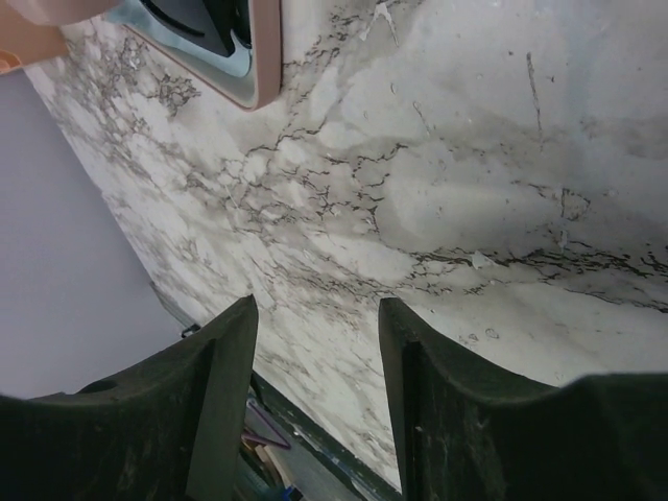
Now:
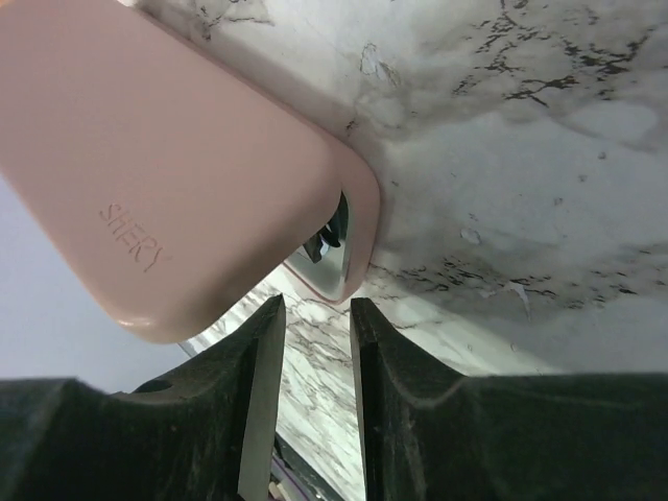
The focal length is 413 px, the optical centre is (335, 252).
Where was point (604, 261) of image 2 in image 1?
out of view
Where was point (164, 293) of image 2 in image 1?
out of view
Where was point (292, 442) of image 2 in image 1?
[267, 373]
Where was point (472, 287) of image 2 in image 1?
[354, 34]
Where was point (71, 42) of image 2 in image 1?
out of view
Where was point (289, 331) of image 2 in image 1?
[242, 211]
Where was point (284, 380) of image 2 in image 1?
[248, 286]
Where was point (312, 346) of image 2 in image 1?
[261, 216]
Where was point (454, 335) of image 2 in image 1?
[353, 108]
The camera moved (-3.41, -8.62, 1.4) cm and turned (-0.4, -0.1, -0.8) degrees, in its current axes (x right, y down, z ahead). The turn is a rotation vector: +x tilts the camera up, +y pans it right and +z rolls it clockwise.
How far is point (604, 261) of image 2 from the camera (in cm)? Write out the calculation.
Match in image 1: out of view, so can't triangulate
Depth by eye ≈ 9.0 cm
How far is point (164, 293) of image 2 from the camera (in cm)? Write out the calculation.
Match in image 1: out of view, so can't triangulate
Depth by eye ≈ 8.8 cm
